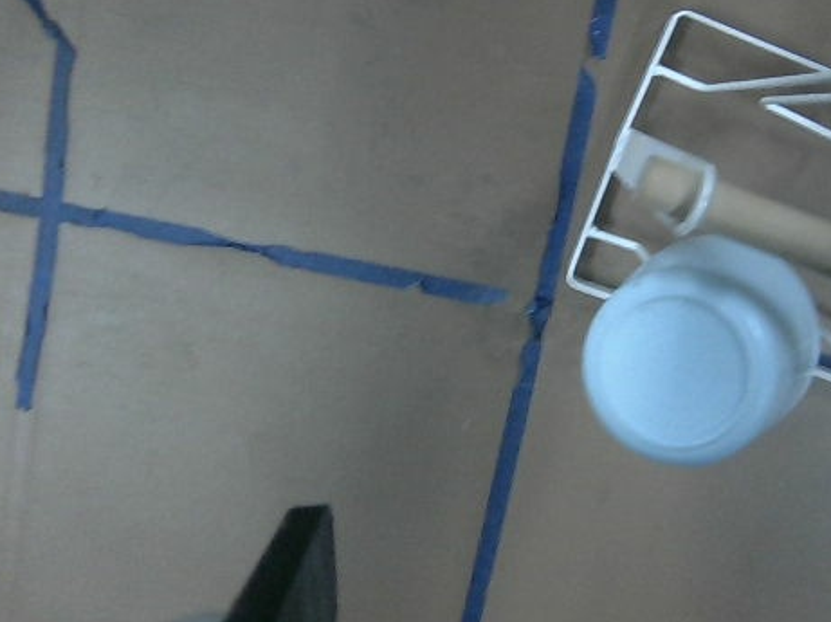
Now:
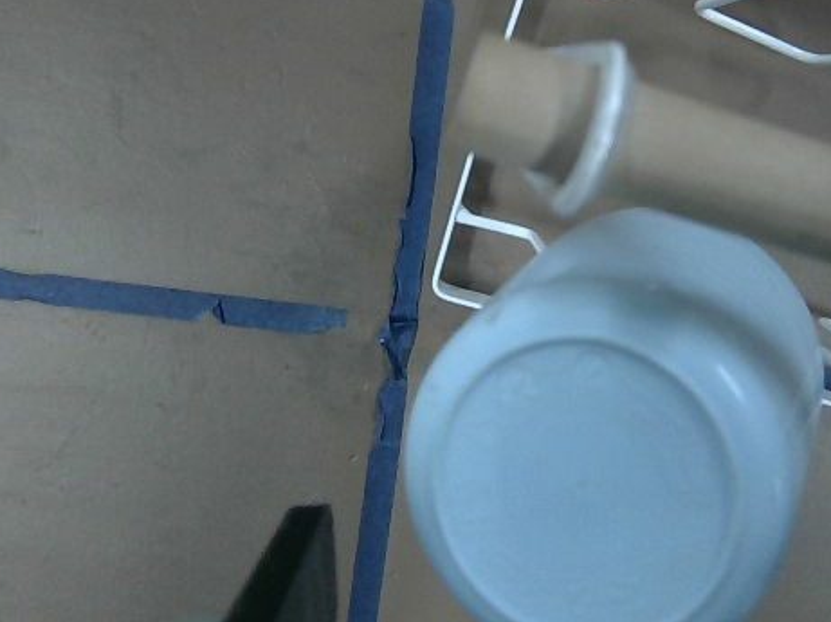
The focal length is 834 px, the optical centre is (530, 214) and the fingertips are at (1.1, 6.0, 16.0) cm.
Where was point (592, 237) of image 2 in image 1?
[688, 247]
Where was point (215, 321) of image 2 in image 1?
[419, 291]
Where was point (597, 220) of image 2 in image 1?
[692, 239]
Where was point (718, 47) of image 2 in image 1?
[776, 128]
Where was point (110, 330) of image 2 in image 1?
[351, 292]
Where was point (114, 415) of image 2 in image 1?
[347, 349]
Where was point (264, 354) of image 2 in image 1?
[448, 316]
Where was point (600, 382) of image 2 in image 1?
[689, 319]
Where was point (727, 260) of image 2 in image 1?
[762, 266]
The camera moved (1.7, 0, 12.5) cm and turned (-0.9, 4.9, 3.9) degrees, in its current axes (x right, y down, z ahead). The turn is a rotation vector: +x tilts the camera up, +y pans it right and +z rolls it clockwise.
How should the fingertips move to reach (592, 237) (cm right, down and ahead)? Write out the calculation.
Match in image 1: (688, 247)
Lens distortion: small, but the point shifts too little to triangulate reliably
Estimated depth ≈ 14.4 cm
Right of the camera = (x - centre x) * depth / focal length = (592 - 530) * 14.4 / 834 = 1.1 cm
Down from the camera = (y - centre y) * depth / focal length = (237 - 214) * 14.4 / 834 = 0.4 cm
From the fingertips = (right, down, depth) - fingertips = (1.1, 0.4, 14.4) - (1.1, 6.0, 16.0) = (0.0, -5.6, -1.6) cm
If I closed now, would that point be between the fingertips? no
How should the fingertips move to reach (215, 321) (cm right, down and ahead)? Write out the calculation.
Match in image 1: (419, 291)
Lens distortion: small
Corrected for the turn = (419, 291) rotated by (0.9, -4.9, -3.9) degrees = (351, 289)
Shift in x = 351 - 215 = 136 px
Pixels from centre = 351 - 530 = -179 px
Depth = (focal length * move right - pixels from centre * move ahead) / shift = (834 * 1.7 - (-179) * 12.5) / 136 = (1417.8 - (-2237.5)) / 136 = 3655.3 / 136 = 26.9 cm
Right of the camera = (x - centre x) * depth / focal length = (215 - 530) * 26.9 / 834 = -10.2 cm
Down from the camera = (y - centre y) * depth / focal length = (321 - 214) * 26.9 / 834 = 3.5 cm
From the fingertips = (right, down, depth) - fingertips = (-10.2, 3.5, 26.9) - (1.1, 6.0, 16.0) = (-11.3, -2.5, 10.9) cm
If I closed now, would that point be between the fingertips? no
